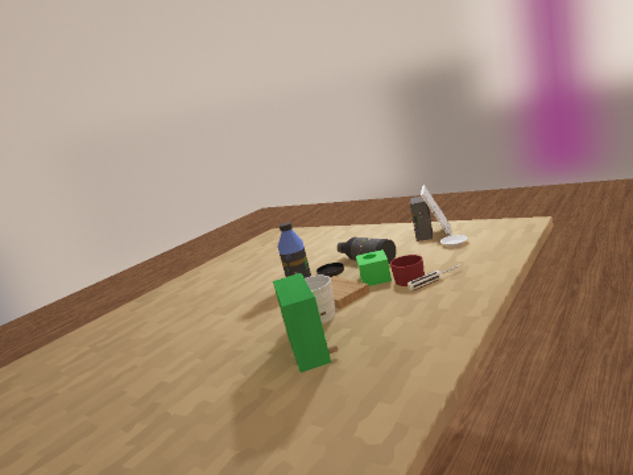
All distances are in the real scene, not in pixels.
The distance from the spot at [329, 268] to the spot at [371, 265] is 20 cm.
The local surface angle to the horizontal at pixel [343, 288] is 1 deg.
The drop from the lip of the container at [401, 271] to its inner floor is 4 cm.
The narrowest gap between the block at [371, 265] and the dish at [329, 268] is 6 cm.
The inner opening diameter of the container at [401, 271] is 7 cm.
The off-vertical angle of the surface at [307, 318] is 0 deg.
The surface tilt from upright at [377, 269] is 1 deg.
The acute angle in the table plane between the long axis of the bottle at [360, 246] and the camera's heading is 39 deg.
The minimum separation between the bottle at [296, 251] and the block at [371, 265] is 12 cm.
